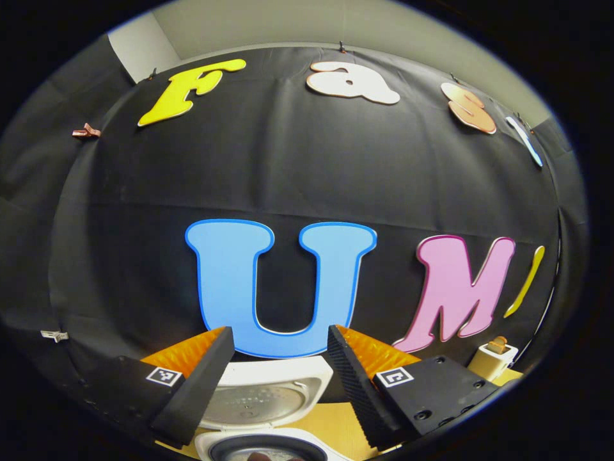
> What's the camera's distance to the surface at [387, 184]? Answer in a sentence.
From the lens, the surface at [387, 184] is about 34.4 cm away.
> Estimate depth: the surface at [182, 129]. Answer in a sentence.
Seen from the camera, the surface at [182, 129] lies at a depth of 34.0 cm.
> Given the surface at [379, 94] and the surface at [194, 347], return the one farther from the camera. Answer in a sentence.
As for the surface at [379, 94] and the surface at [194, 347], the farther away is the surface at [379, 94].
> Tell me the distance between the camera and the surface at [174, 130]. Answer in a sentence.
The camera is separated from the surface at [174, 130] by 33.8 cm.
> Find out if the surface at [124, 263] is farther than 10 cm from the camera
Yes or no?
yes
